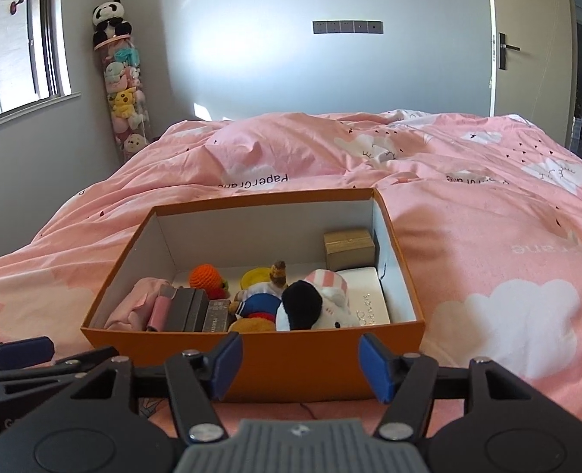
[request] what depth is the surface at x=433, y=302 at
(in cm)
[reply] Around 28.0 centimetres.
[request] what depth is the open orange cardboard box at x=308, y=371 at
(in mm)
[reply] Around 251 millimetres.
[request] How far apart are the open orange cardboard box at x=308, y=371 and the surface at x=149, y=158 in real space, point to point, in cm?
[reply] Around 91.4 centimetres.
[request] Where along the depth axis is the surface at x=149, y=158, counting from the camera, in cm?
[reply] Around 94.7 centimetres.
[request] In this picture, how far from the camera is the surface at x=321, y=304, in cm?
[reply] Around 26.9 centimetres.
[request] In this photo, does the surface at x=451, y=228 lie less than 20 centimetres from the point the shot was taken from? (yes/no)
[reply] No.
